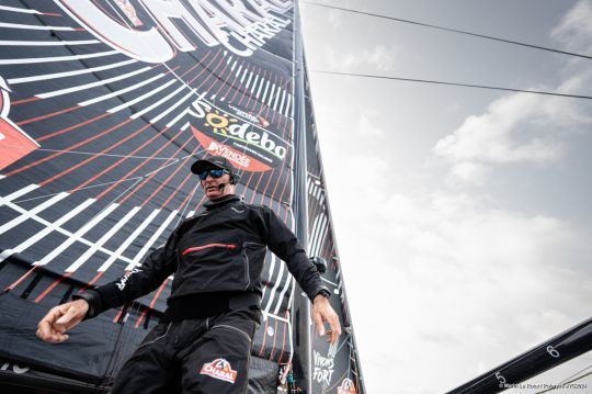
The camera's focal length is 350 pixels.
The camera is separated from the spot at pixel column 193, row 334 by 1.2 m.
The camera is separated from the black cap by 1.6 m.
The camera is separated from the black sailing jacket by 1.3 m.
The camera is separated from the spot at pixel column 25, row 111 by 1.7 m.
